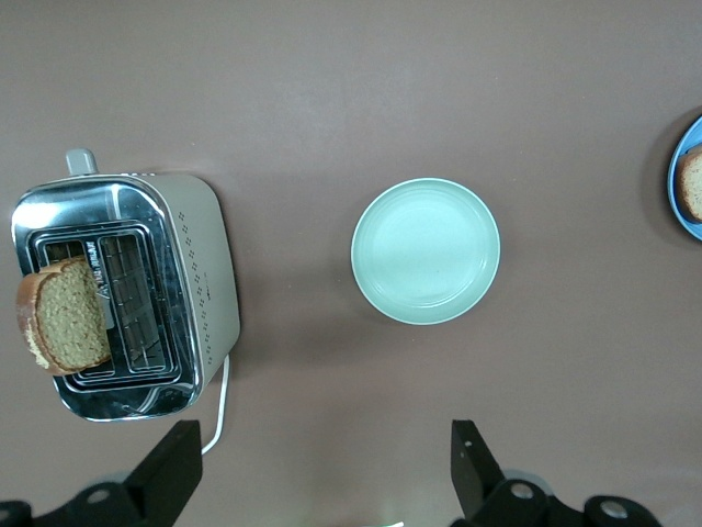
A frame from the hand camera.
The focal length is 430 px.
To bring the blue plate at 425,247 to the bread slice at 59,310, should the robot move it toward the left or the right side of the image?
left
Getting the toaster to the blue plate at 425,247 means moving it which way on screen, right or left?
right
Imagine the robot picked up the bread slice and placed it at the blue plate at 425,247. Would it have moved the object closer to the camera or farther from the camera?
farther
When the blue plate at 425,247 is the comparison point, does the toaster sit farther from the camera or closer to it?
closer
